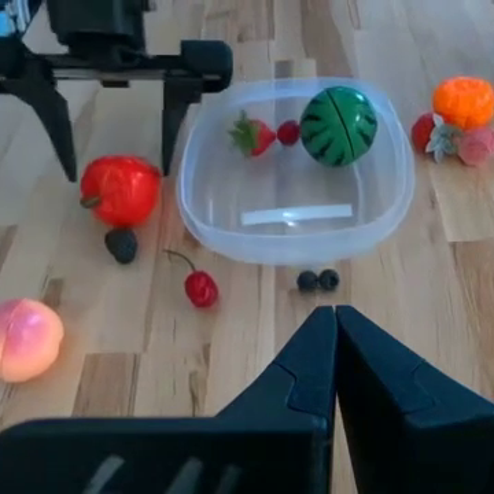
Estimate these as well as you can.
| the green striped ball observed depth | 0.336 m. |
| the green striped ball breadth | 0.060 m. |
